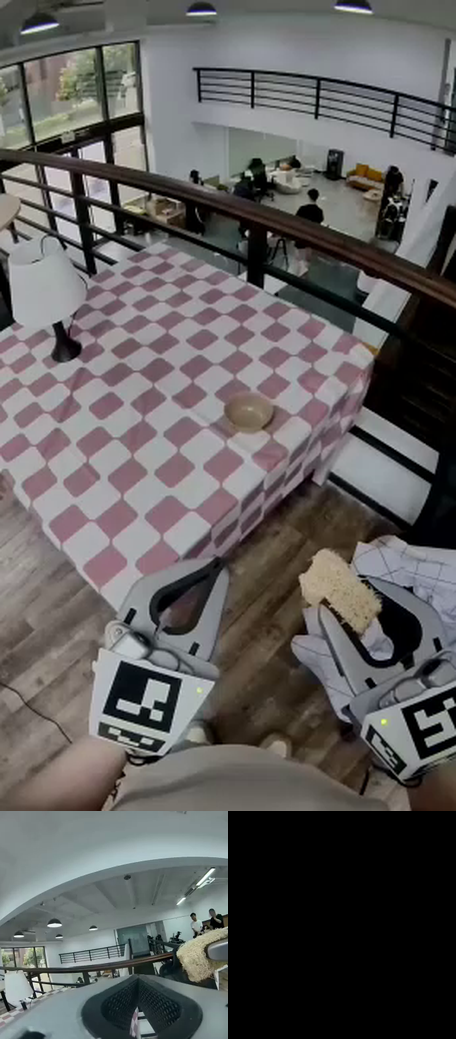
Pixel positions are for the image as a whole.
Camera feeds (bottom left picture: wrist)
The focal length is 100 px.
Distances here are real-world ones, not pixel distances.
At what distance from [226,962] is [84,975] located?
1.324 m

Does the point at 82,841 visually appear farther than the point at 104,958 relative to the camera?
No

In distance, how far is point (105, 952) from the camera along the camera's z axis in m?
6.735

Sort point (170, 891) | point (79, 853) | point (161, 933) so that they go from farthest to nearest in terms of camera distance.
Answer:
1. point (161, 933)
2. point (170, 891)
3. point (79, 853)

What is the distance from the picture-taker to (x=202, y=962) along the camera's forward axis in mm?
99

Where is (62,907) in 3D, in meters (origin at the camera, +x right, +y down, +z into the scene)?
(-2.589, -0.875, 4.867)

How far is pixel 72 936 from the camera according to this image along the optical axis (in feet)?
23.238

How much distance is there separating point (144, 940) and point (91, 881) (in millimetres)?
5822

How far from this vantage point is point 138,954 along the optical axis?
638.3 centimetres

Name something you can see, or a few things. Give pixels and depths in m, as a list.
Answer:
- scrubber (200,955): 0.101 m

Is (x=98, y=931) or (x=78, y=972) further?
(x=98, y=931)

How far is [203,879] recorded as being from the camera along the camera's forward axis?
257.9 cm

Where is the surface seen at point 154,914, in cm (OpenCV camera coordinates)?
(274.7, -73.4, 630.9)

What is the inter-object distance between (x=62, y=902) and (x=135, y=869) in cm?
416.9

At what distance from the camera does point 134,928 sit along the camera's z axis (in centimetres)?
666.6

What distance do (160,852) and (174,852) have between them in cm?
19.0

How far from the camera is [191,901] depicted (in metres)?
5.656

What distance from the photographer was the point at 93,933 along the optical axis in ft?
22.983
